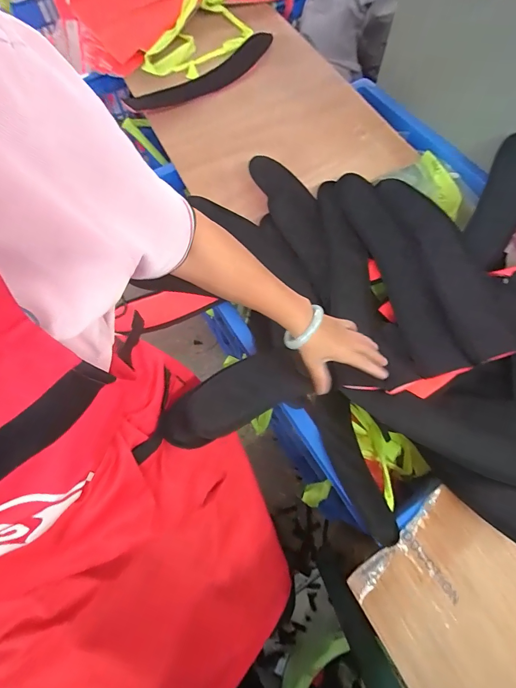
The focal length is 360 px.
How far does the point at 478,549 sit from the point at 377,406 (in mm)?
220

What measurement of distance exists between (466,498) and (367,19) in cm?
127.5

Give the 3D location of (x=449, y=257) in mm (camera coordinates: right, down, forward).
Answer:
(334, -152, 627)

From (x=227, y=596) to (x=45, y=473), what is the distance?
340 mm

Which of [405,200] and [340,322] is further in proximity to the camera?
[405,200]

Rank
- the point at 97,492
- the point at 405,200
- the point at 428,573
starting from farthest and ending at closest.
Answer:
the point at 405,200
the point at 428,573
the point at 97,492

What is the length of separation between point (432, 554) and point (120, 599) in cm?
39.8

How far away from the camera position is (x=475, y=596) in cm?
46.6

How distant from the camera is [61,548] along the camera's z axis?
387 millimetres

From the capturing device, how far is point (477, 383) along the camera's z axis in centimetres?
58.5

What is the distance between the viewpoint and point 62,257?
204 mm

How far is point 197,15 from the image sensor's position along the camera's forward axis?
0.941 meters

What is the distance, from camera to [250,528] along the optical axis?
0.528m

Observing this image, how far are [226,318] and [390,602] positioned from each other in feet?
1.545

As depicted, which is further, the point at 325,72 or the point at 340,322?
the point at 325,72

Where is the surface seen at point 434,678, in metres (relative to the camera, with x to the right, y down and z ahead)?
(0.210, 0.396, 0.437)

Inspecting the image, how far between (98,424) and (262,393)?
0.884ft

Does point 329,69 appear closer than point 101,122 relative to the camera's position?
No

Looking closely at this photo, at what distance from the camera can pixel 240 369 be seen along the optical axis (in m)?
0.522

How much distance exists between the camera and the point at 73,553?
0.402 m

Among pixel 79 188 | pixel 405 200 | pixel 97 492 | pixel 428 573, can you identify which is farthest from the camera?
pixel 405 200

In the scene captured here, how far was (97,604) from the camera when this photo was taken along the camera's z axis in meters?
0.420

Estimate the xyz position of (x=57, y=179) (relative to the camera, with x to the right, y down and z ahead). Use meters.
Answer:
(-0.107, -0.088, 0.190)
